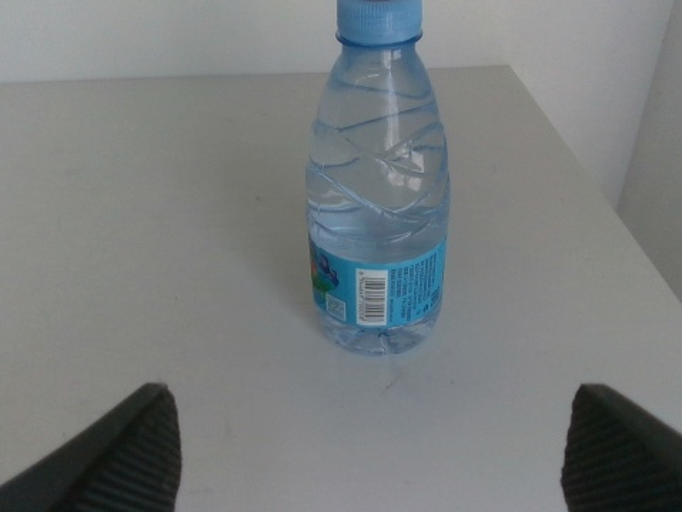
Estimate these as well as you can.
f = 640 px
> Advance the TCP 0.33 metres along its approach direction: would it remain short of the blue cap at column 361, row 29? Reply YES or NO.
NO
> In the end effector's frame, what's the up/down move from the current aim to the bottle at column 377, row 170? (in meters)
0.013 metres up
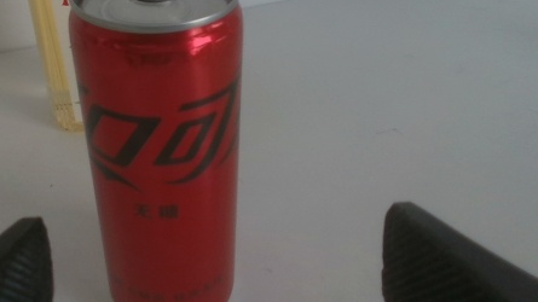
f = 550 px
> Advance the TCP 0.03 metres along its approach direction: would it remain short of the can at column 156, row 23? Reply YES or NO.
YES
> In the end effector's frame, what's the up/down move from the current aim to the can at column 156, row 23? (in meters)
0.039 metres up
